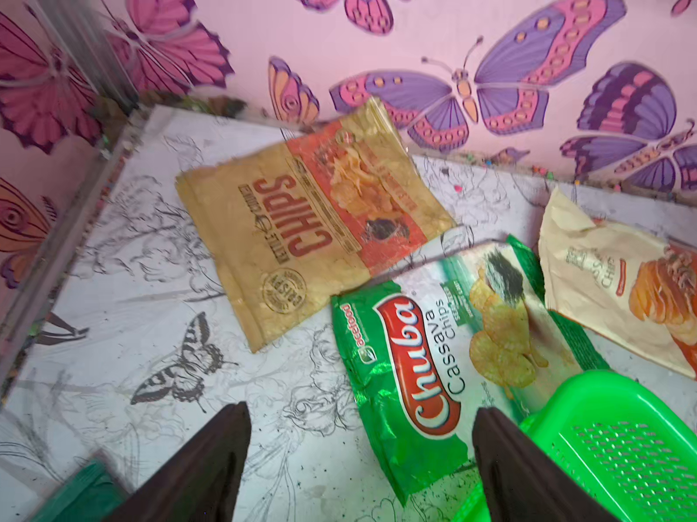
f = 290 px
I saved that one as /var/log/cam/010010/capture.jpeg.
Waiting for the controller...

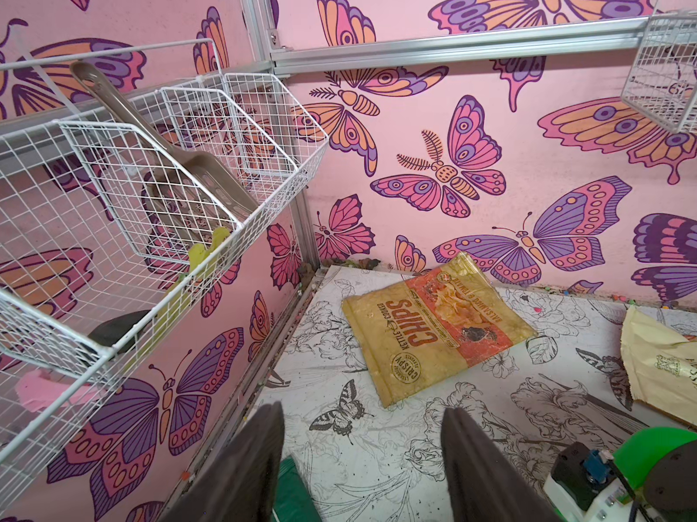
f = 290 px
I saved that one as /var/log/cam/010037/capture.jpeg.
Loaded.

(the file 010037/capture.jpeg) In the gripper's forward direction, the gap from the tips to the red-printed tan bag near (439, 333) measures 33.3 centimeters.
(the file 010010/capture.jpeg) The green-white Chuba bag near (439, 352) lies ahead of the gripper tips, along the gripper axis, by 17.8 centimeters.
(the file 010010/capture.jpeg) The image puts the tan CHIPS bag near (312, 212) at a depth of 35.3 centimeters.
